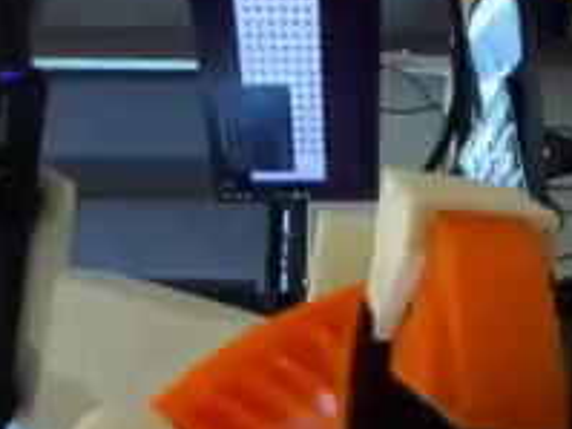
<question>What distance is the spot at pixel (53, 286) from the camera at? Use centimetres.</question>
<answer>Roughly 33cm</answer>
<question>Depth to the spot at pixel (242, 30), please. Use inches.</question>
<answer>Roughly 82in</answer>
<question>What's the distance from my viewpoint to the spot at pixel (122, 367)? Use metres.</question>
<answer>Roughly 0.32m</answer>
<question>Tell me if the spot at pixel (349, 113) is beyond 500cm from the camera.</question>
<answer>Nope</answer>
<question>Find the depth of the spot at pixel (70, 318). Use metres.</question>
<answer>Roughly 0.33m</answer>
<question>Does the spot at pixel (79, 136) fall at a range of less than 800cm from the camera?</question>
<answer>Yep</answer>
